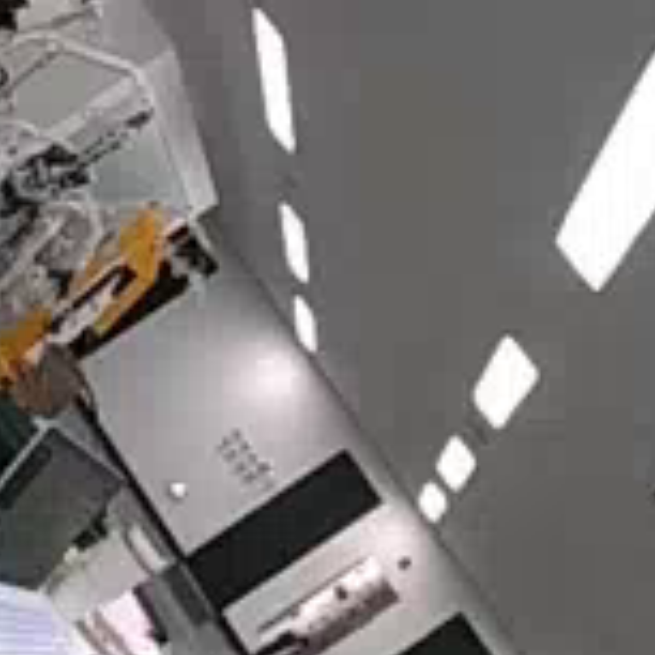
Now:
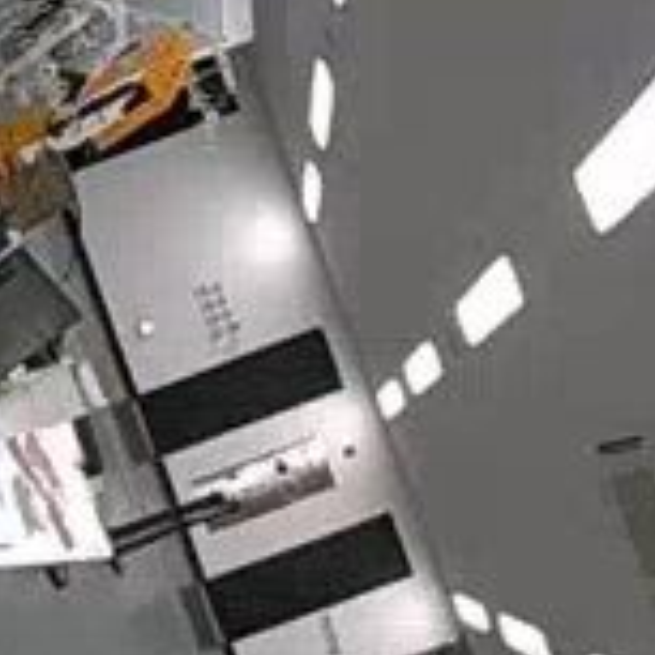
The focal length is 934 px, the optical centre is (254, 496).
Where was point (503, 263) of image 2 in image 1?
[508, 342]
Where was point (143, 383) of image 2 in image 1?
[187, 543]
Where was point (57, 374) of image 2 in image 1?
[109, 547]
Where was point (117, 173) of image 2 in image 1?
[121, 351]
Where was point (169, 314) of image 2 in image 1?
[196, 473]
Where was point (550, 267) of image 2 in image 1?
[556, 335]
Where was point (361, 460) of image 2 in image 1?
[419, 568]
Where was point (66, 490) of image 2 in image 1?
out of view
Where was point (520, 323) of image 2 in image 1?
[540, 394]
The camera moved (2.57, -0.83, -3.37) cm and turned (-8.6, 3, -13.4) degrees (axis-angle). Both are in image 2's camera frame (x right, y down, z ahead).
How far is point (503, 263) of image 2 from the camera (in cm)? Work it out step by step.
Same point in image 1: (508, 342)
Lens distortion: small
With the camera's turn undone = (508, 342) rotated by (8.6, -3, 13.4) degrees = (509, 257)
Shift in x = 509 − 503 = 6 px, too small to triangulate
Depth ≈ 503.4 cm
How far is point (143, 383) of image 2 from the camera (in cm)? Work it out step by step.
Same point in image 1: (187, 543)
Lens distortion: small
With the camera's turn undone = (187, 543) rotated by (8.6, -3, 13.4) degrees = (145, 381)
Shift in x = 145 − 143 = 2 px, too small to triangulate
Depth ≈ 958.2 cm
